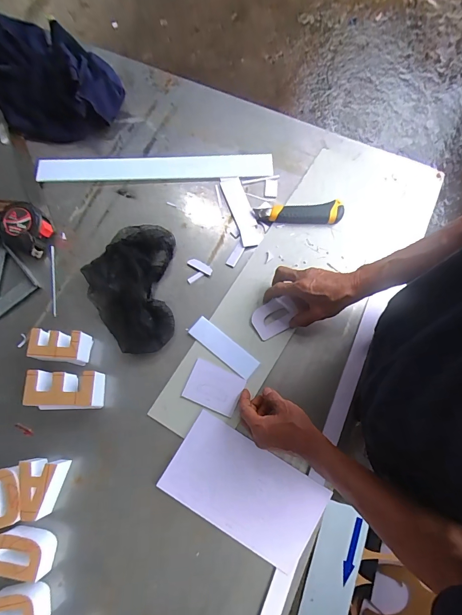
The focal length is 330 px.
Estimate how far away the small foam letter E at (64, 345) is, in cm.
55.6
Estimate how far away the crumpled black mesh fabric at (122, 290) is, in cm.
58.6
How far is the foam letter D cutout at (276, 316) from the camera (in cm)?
57.3
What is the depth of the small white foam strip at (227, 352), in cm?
57.6
